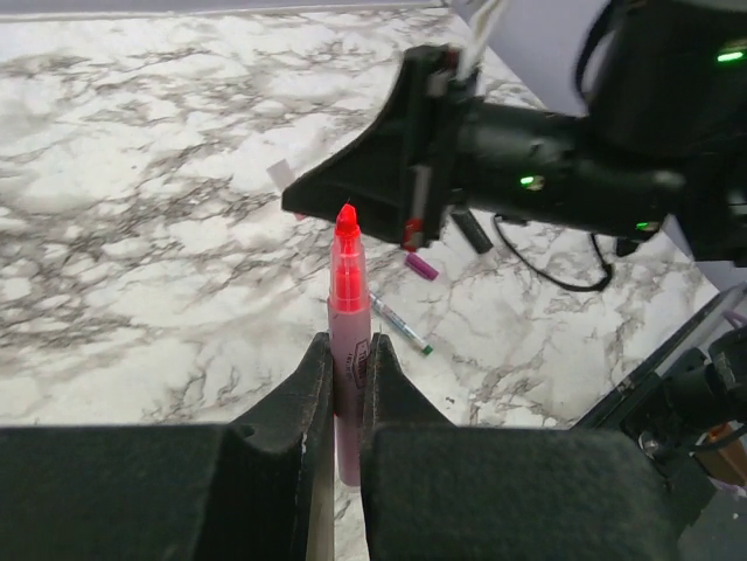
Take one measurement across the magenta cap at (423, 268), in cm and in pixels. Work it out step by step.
Physical span ≈ 4.1 cm
Endpoints: (406, 256), (435, 277)
Apparent span = √((435 - 406)² + (277 - 256)²) = 36 px
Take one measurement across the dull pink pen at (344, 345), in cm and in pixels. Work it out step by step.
Physical span ≈ 1.0 cm
Endpoints: (330, 345), (369, 345)
Apparent span = 369 - 330 = 39 px
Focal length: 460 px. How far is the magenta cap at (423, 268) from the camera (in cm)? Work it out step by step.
Depth = focal length × physical span / apparent span = 460 × 4.1 / 36 = 52.4 cm
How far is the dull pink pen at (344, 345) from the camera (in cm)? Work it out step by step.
Depth = focal length × physical span / apparent span = 460 × 1.0 / 39 = 11.8 cm
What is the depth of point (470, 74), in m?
0.21
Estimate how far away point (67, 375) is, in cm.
35.4
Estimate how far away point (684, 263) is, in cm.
70.6
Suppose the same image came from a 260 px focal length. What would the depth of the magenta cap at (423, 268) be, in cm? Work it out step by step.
Depth = focal length × physical span / apparent span = 260 × 4.1 / 36 = 29.6 cm
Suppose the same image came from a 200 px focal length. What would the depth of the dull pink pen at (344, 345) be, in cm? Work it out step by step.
Depth = focal length × physical span / apparent span = 200 × 1.0 / 39 = 5.1 cm
